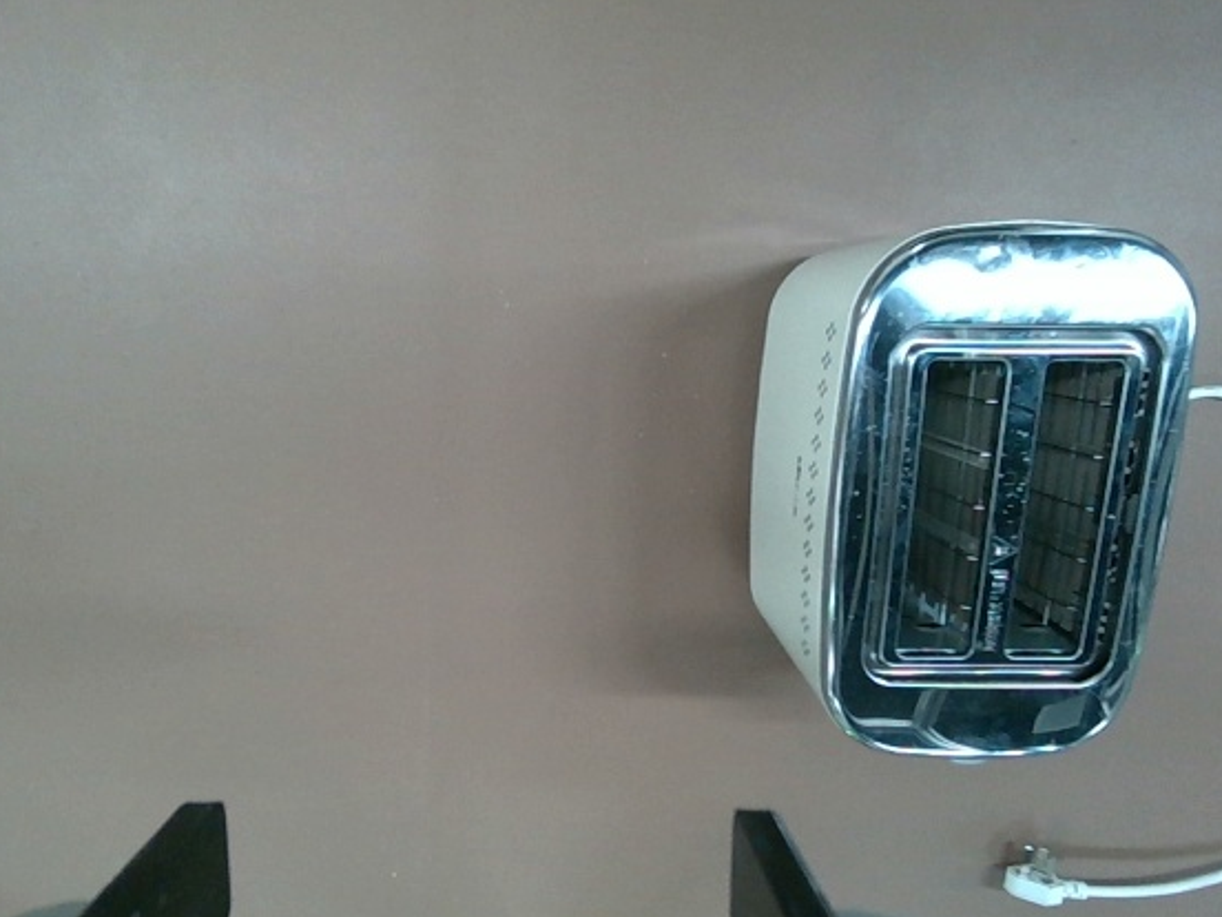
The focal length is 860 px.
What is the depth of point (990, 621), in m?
0.407
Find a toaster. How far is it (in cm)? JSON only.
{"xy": [972, 384], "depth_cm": 39.4}
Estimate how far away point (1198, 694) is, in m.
0.601
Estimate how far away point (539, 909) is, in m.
0.640
